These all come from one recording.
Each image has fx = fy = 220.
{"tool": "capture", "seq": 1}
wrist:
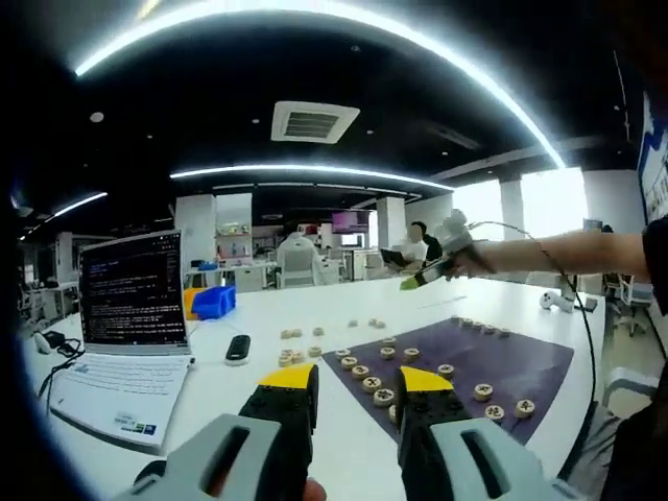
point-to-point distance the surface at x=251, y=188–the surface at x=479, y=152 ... 5.2 m
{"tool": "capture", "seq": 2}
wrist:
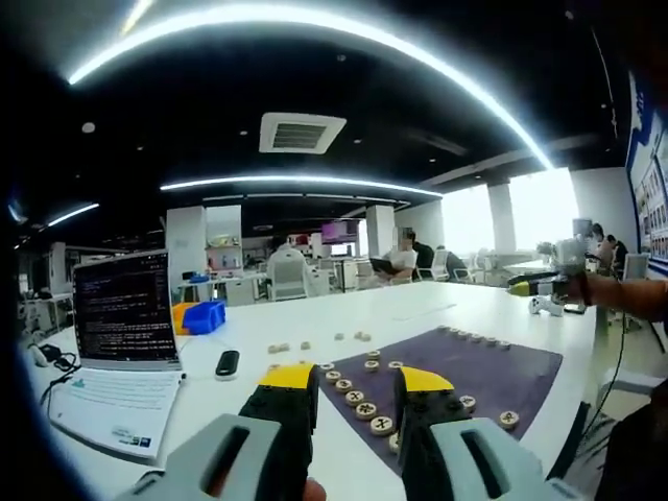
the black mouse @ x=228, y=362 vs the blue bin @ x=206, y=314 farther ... the blue bin
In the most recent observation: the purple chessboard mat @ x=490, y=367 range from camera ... 0.3 m
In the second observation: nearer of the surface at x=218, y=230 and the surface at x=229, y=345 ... the surface at x=229, y=345
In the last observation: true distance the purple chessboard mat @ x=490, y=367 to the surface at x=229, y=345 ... 0.6 m
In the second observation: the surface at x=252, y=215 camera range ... 5.4 m
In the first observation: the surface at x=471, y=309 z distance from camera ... 0.6 m
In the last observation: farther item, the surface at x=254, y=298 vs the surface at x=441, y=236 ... the surface at x=441, y=236
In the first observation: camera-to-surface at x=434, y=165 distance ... 4.2 m
